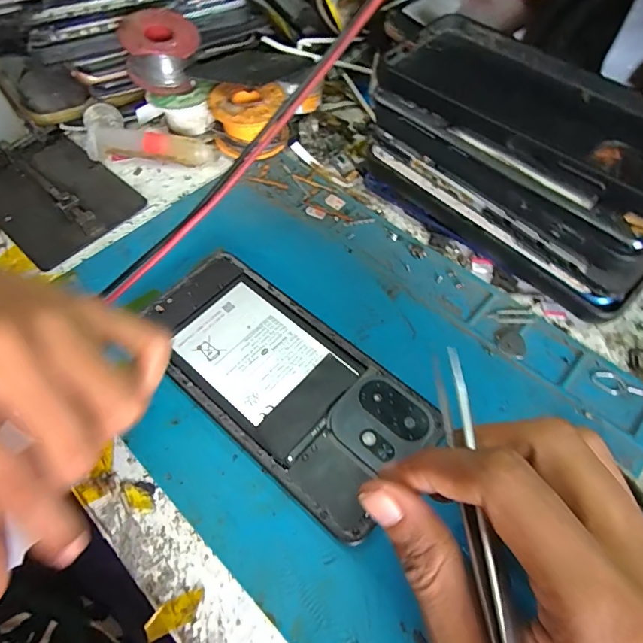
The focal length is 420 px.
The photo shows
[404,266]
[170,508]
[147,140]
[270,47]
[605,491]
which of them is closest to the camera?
[605,491]

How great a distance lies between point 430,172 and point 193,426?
0.185m

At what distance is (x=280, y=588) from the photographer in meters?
0.170

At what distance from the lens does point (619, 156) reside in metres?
0.213

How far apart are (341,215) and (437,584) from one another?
0.713ft

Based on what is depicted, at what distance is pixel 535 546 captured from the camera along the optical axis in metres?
0.102

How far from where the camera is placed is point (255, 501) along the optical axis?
18.9 centimetres

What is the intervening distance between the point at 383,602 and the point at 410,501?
7.3 centimetres

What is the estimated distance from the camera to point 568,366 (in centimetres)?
22.2

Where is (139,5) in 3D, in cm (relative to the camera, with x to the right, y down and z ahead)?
(-13.0, -22.5, 30.9)

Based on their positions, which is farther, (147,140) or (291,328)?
(147,140)

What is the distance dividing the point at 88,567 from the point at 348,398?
424 millimetres

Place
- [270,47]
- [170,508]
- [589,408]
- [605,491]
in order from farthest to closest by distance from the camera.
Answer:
[270,47] > [589,408] > [170,508] > [605,491]

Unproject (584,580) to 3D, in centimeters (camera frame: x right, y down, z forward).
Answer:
(6.0, 5.9, 9.5)

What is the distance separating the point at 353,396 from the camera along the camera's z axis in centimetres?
20.4

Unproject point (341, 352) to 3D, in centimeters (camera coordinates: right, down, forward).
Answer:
(1.0, 1.6, 21.8)

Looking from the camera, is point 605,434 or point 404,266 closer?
point 605,434

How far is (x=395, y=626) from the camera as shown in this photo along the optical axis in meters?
0.163

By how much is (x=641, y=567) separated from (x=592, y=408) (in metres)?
0.120

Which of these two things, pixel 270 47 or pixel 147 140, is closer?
pixel 147 140

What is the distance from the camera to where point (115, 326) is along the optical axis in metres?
0.163

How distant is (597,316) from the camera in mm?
222

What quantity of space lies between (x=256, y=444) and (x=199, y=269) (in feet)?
0.365
